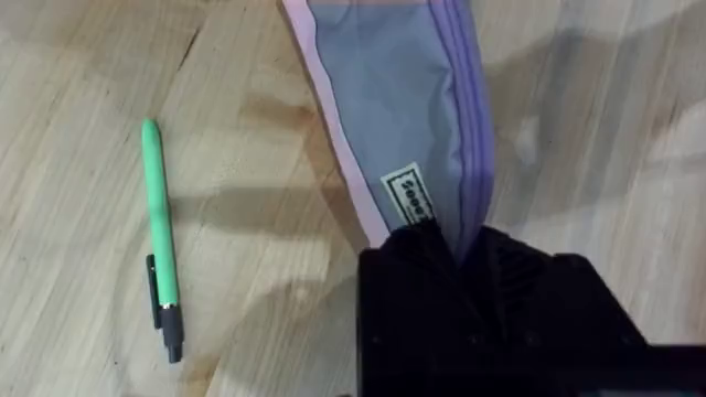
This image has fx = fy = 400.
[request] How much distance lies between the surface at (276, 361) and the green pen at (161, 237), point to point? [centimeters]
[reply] About 10.2 centimeters
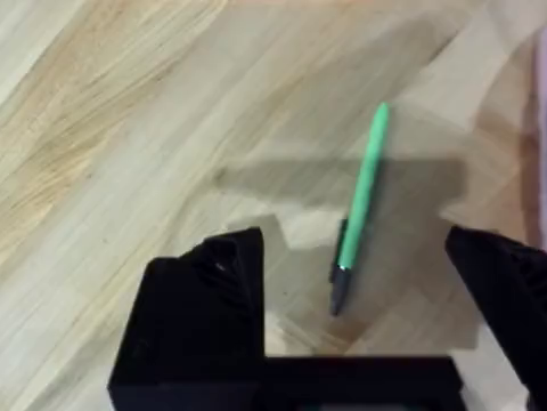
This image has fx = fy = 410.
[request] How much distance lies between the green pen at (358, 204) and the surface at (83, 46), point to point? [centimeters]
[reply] About 24.1 centimeters
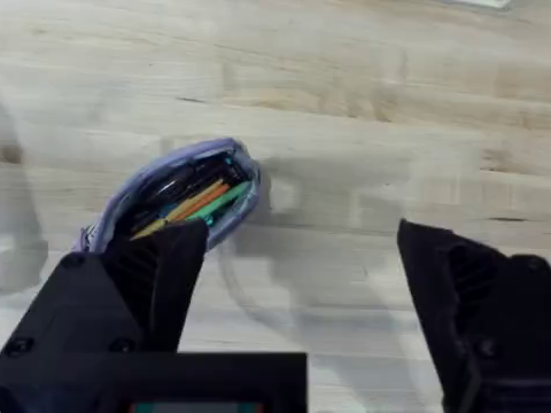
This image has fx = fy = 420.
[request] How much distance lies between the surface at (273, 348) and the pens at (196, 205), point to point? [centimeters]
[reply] About 19.0 centimeters
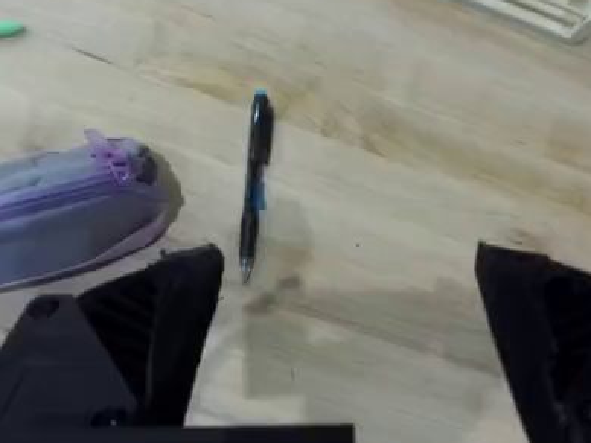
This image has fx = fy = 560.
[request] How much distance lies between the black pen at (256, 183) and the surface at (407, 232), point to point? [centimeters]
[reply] About 12.3 centimeters
